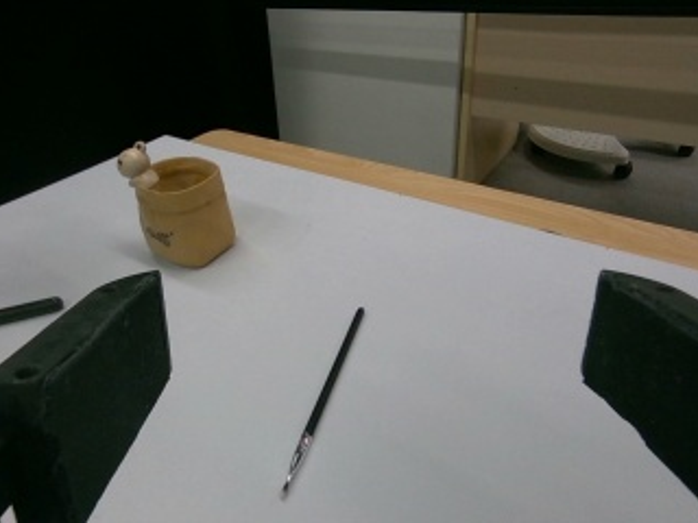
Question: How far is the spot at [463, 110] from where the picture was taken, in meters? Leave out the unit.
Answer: 1.511

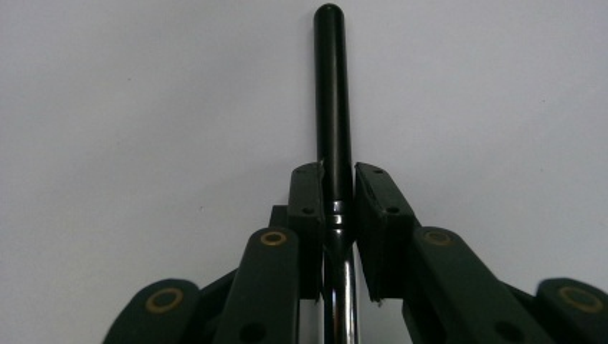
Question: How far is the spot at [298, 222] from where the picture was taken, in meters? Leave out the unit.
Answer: 0.071

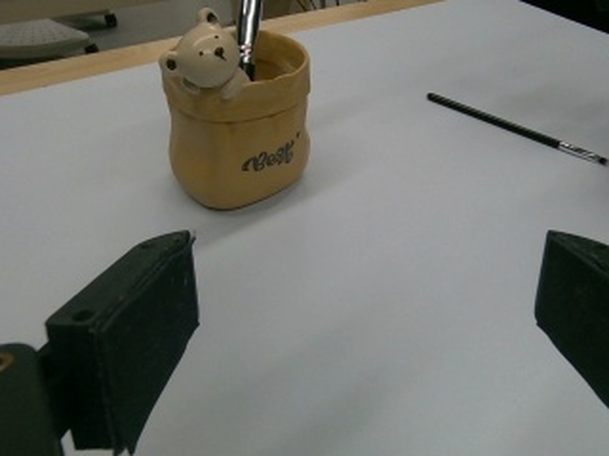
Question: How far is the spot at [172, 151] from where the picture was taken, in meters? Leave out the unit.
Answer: 0.242

